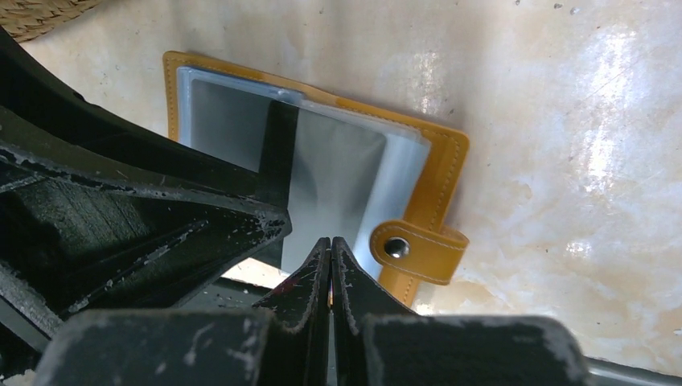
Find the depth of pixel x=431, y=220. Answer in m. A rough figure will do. I'd say 0.15 metres.
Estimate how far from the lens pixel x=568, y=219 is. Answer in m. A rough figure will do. The camera is 0.14 metres from pixel x=568, y=219.
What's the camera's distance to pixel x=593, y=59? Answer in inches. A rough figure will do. About 5 inches.
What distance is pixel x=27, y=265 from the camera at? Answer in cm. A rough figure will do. That's 9 centimetres.
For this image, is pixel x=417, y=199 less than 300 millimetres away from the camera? yes
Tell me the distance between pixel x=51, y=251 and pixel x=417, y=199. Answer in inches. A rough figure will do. It's about 5 inches.
